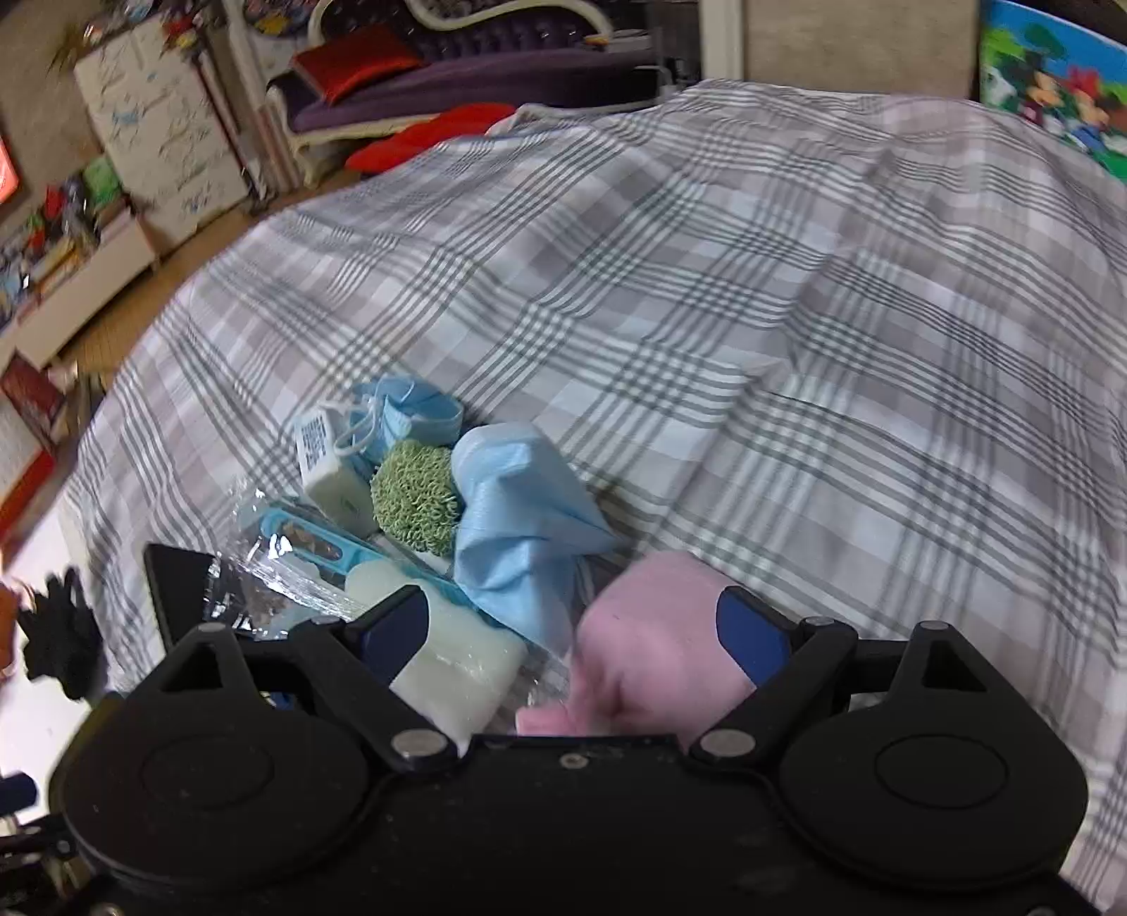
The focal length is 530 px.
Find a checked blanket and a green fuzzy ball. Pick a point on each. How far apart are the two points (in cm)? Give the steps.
Checked blanket: pixel (819, 342), depth ≈ 30.1 cm
Green fuzzy ball: pixel (413, 485), depth ≈ 22.2 cm
Offset in the image plane ≈ 24.0 cm
Depth offset = 30.1 − 22.2 = 7.9 cm
Total distance = √(offset in the image plane² + depth offset²) = √(24.0² + 7.9²) = 25.3 cm
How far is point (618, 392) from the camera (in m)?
0.304
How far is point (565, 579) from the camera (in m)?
0.202
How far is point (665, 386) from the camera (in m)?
0.298
